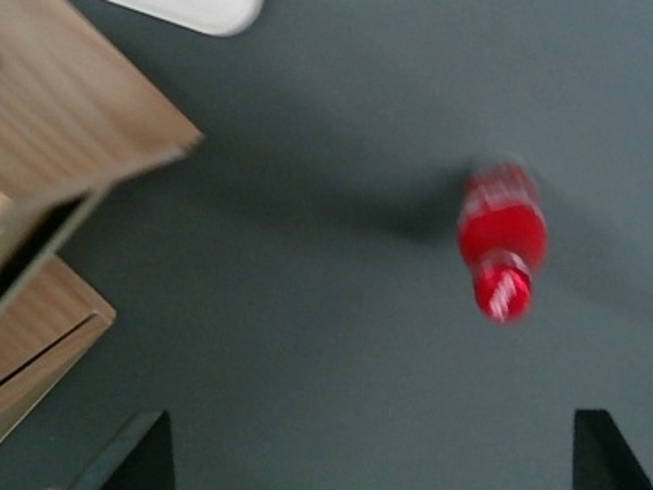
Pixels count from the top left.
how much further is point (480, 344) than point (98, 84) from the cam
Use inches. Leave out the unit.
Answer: 8.6
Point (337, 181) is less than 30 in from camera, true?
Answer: Yes.
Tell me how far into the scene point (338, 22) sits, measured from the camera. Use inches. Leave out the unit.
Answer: 19.0
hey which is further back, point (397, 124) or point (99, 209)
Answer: point (99, 209)
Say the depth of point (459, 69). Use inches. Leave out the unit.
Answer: 18.7
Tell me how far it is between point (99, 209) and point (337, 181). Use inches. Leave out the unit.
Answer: 7.9
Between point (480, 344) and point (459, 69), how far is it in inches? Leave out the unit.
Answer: 8.7
